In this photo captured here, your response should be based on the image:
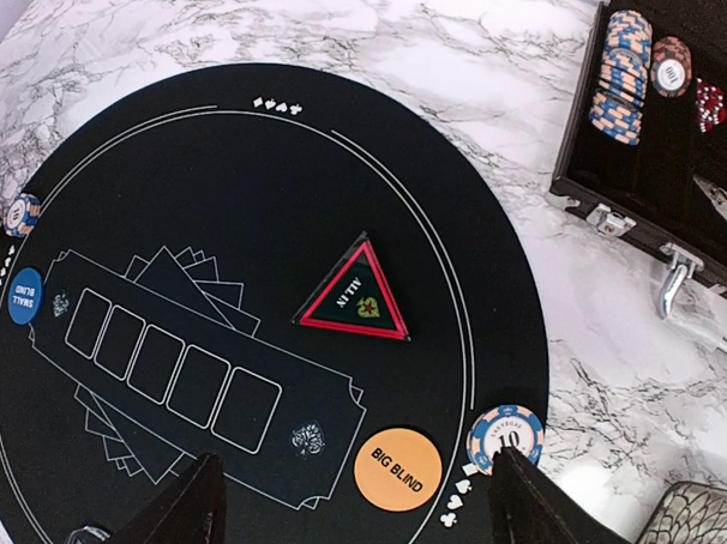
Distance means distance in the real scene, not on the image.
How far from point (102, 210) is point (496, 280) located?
11.55 inches

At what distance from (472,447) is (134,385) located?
0.215 meters

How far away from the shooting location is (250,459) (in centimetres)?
22.4

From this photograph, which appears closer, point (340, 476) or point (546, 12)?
point (340, 476)

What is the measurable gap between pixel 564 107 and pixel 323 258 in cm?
21.1

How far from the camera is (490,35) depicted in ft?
0.965

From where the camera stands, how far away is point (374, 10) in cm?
31.2

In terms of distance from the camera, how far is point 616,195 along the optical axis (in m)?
0.214

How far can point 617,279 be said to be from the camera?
0.234 meters

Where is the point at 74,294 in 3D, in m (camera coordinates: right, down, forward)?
(-0.221, 0.018, 0.264)

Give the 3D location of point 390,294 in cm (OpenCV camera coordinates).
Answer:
(1.5, 1.3, 23.4)

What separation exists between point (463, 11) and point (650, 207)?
229 mm

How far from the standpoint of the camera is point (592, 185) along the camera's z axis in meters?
0.217

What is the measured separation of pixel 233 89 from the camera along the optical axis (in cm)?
29.8

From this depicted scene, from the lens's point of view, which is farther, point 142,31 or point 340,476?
point 142,31

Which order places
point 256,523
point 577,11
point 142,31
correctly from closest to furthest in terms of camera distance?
point 256,523, point 577,11, point 142,31

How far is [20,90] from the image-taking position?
35.2 centimetres

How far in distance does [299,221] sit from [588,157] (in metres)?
0.189

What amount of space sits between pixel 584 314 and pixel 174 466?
10.82 inches

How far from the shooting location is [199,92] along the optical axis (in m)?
0.301

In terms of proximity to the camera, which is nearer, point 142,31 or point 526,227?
point 526,227

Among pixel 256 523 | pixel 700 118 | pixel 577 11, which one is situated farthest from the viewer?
pixel 577 11

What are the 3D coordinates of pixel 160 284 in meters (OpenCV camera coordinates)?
(-0.138, 0.009, 0.259)
